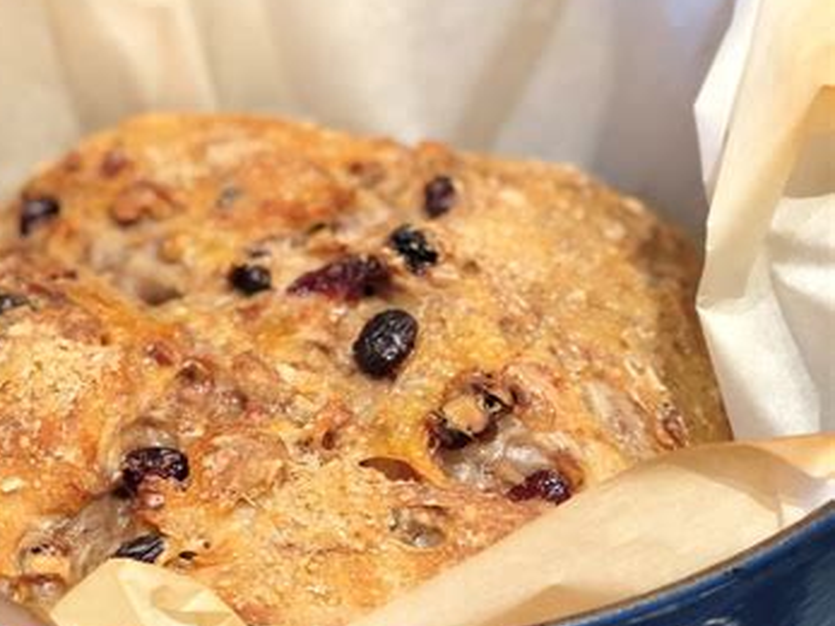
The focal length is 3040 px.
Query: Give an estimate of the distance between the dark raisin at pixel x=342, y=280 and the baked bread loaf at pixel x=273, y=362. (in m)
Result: 0.028
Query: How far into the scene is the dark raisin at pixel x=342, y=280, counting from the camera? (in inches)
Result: 26.6
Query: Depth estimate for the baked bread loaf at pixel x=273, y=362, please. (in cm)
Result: 66.1
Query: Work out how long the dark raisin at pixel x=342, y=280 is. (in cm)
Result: 2.2
